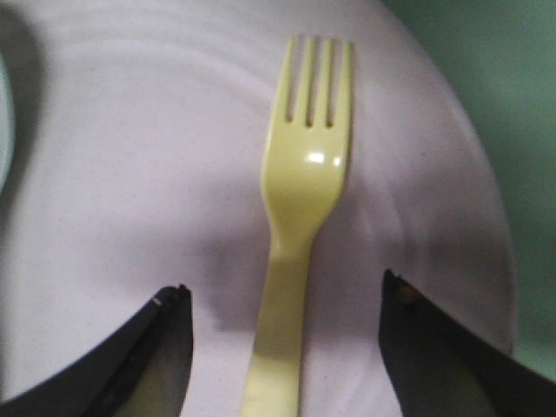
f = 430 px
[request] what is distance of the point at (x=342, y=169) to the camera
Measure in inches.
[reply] 5.1 inches.
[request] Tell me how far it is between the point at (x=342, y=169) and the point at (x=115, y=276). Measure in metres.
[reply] 0.086 metres.
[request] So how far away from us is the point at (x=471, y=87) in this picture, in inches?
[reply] 5.2 inches.
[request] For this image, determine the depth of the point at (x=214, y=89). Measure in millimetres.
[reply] 136 millimetres.
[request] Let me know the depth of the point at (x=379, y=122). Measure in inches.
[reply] 4.9 inches.
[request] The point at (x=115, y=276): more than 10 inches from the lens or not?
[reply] No.
